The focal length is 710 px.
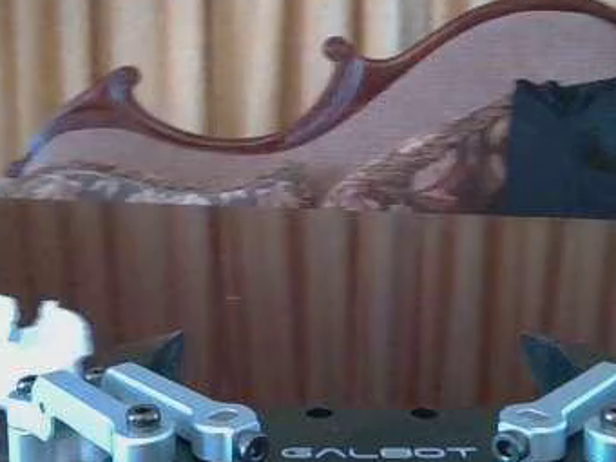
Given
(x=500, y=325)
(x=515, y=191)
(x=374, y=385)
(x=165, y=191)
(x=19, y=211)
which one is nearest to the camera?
(x=374, y=385)

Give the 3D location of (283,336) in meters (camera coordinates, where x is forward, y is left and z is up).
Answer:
(0.373, 0.012, -0.054)

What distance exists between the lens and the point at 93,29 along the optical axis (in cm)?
231.1

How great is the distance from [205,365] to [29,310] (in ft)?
0.41

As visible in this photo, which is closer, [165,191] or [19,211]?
[19,211]

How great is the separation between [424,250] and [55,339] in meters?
0.28

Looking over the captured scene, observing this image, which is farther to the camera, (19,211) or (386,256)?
(19,211)

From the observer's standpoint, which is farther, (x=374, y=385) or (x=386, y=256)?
(x=386, y=256)

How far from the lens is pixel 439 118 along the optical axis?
164.3cm

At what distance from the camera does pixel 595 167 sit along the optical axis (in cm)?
105.7

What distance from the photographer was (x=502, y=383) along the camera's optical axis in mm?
326

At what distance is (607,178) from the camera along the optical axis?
1.04m

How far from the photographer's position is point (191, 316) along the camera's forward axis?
1.310ft

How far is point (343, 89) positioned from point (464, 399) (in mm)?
1515

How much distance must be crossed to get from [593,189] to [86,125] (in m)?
1.29

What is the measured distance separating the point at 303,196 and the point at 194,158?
0.33m

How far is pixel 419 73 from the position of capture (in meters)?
1.70

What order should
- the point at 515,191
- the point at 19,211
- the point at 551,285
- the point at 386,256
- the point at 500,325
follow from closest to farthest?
the point at 500,325, the point at 551,285, the point at 386,256, the point at 19,211, the point at 515,191

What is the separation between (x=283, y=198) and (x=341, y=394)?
4.269 feet

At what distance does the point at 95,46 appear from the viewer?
232.5 centimetres

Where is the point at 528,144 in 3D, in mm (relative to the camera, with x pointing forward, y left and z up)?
(1174, -372, 147)

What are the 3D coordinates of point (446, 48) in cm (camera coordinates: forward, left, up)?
(168.8, -33.9, 44.7)

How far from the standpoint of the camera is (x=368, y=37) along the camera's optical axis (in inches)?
86.29
